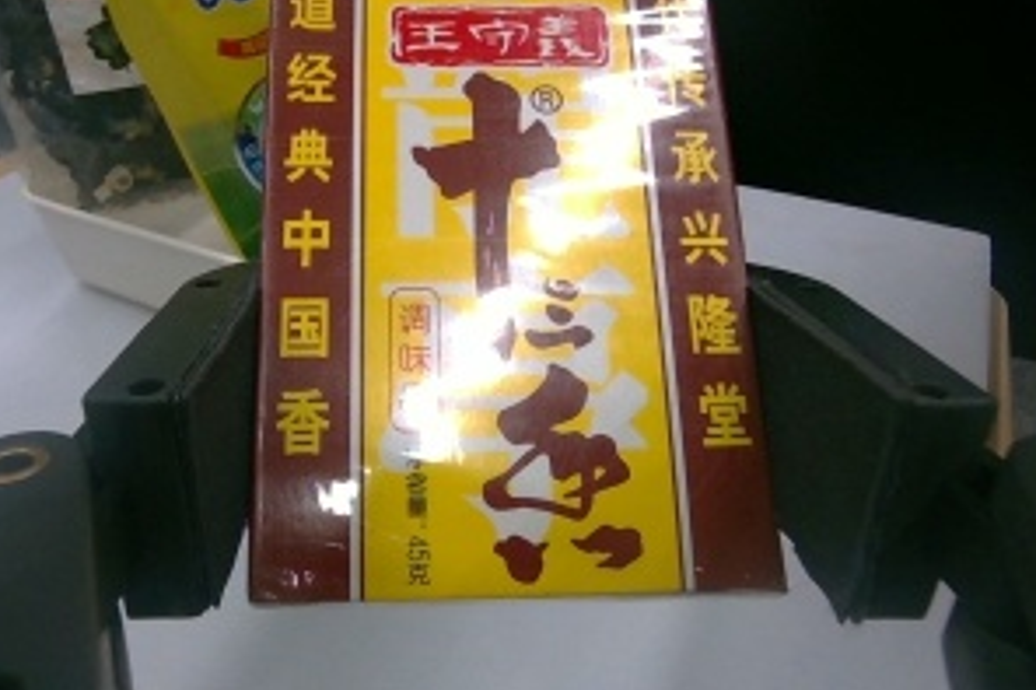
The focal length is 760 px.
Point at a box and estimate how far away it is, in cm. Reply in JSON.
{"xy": [509, 450], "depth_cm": 7.9}
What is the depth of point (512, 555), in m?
0.08
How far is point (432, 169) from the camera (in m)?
0.09
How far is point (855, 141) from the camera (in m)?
0.56
